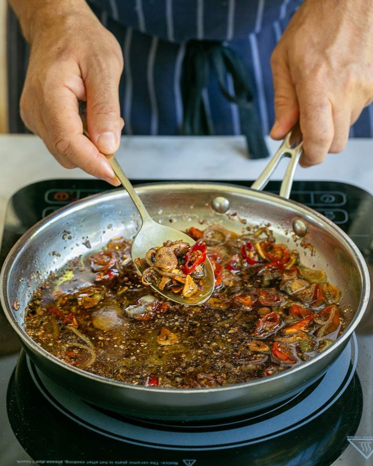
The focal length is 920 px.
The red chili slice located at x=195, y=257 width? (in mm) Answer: 12
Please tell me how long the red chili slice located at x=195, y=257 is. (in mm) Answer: 24
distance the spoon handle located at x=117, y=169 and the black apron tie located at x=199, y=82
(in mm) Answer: 230
